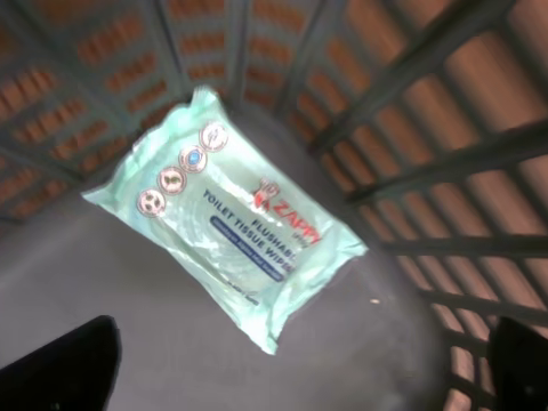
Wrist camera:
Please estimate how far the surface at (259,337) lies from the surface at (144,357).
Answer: 6.6 centimetres
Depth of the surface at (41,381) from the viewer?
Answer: 7.1 centimetres
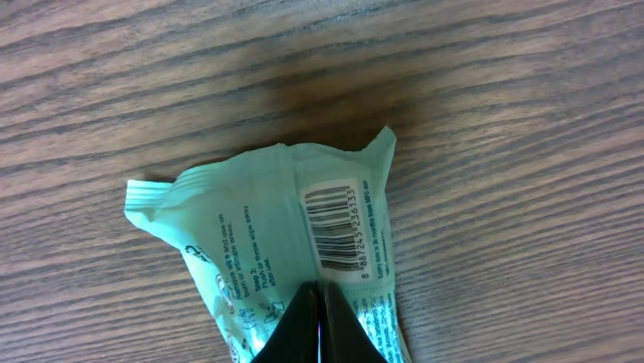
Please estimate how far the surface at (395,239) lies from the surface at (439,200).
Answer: 2.0 centimetres
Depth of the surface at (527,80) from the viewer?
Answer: 9.8 centimetres
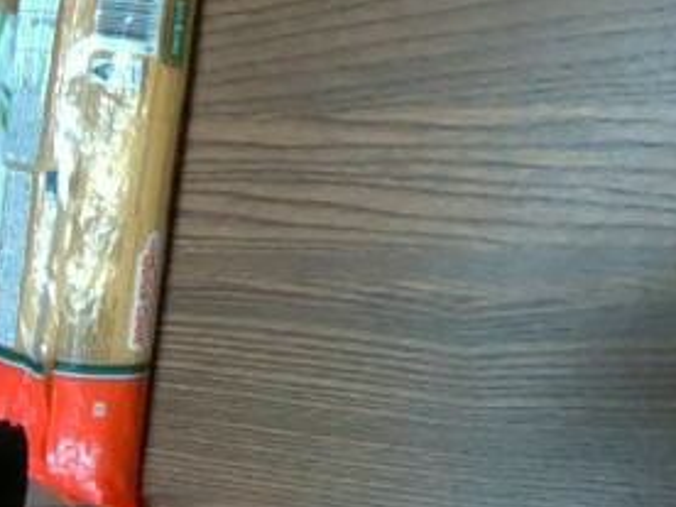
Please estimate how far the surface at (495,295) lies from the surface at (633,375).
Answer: 5.8 centimetres
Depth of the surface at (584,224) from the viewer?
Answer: 29.1 centimetres
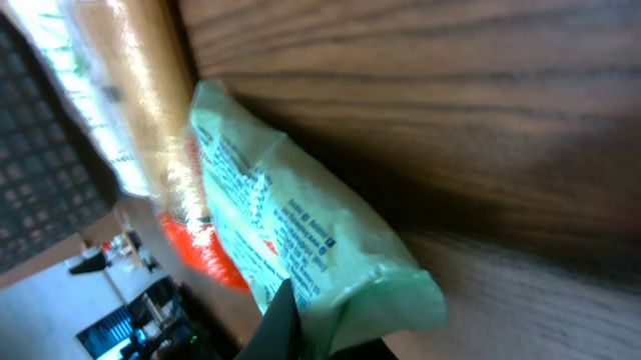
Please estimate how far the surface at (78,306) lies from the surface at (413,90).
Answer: 481.4 centimetres
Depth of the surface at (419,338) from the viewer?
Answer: 12.3 centimetres
